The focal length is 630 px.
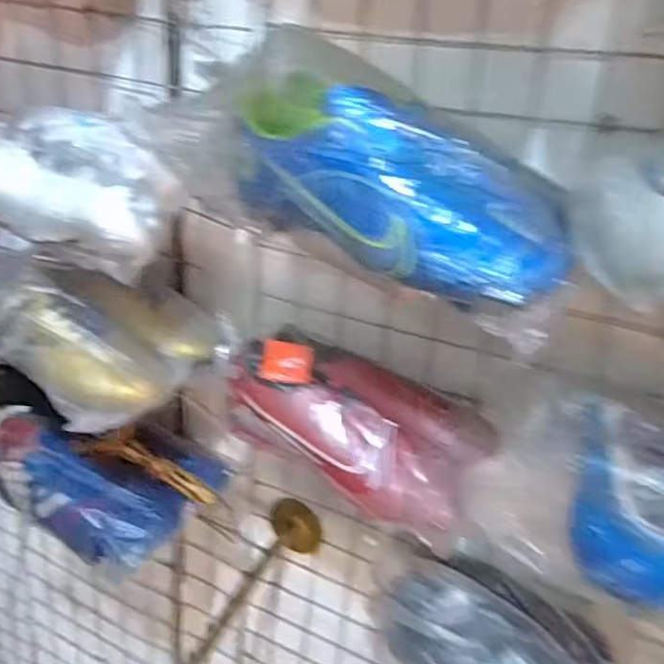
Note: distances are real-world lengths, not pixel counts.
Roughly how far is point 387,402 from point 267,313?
7.60 inches

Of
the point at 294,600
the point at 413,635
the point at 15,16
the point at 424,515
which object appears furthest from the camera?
the point at 294,600

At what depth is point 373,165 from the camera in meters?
0.408

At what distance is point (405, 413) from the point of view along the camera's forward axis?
1.787 feet

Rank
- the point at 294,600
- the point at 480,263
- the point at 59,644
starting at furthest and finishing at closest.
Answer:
the point at 59,644 → the point at 294,600 → the point at 480,263

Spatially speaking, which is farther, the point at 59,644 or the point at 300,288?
the point at 59,644

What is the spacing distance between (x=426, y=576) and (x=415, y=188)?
0.366m

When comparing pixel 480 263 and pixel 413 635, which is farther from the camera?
pixel 413 635

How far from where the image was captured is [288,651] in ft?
2.864

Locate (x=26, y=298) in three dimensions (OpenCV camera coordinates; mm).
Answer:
(-284, -31, 586)

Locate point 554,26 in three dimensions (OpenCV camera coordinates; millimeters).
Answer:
(171, -234, 486)

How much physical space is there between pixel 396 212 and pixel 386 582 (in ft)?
1.167

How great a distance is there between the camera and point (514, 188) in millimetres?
409

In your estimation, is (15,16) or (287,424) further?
(15,16)

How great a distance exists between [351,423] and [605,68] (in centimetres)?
33.5

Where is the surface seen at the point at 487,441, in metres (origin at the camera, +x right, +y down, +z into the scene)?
(0.143, 0.101, 0.580)

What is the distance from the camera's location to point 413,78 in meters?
0.543

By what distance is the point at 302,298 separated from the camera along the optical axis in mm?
662

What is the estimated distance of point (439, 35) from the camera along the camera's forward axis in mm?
525

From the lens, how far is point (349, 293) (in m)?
0.638

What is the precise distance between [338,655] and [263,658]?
0.138m

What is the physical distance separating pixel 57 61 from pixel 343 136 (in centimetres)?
46.5

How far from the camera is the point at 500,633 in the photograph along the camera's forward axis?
1.789ft
